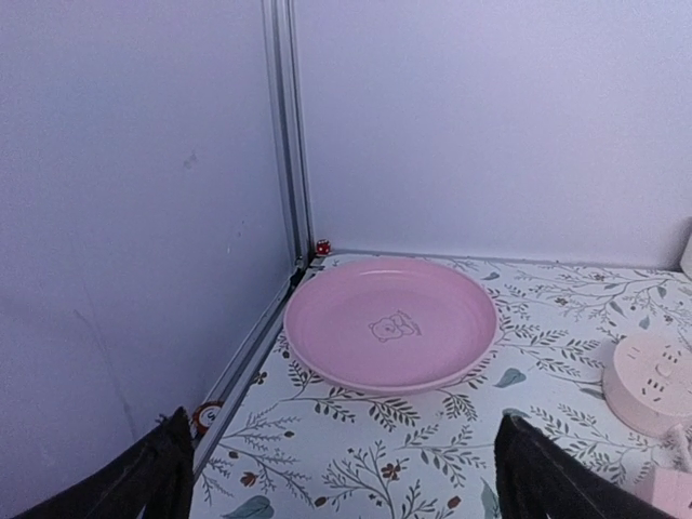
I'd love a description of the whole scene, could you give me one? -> A round pink plate rests on a white surface printed with leaves and small reddish flowers, in a corner between two plain pale walls. Some pale pink objects, one of them round, are partly visible on the right, and a small red object sits in the back corner. Two dark gripper fingers reach in from the bottom of the view.
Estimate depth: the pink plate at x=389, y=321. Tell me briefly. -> The pink plate at x=389, y=321 appears at a camera distance of 35.3 centimetres.
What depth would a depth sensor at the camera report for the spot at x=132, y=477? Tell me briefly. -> Relative to the camera, the spot at x=132, y=477 sits at a depth of 6.1 centimetres.
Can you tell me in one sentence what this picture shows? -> A pink plate with a faint bear drawing sits on a white surface patterned with leafy sprigs, with pale walls behind it and on the left.
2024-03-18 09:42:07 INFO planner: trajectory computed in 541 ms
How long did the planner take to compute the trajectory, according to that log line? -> It took 541 ms.
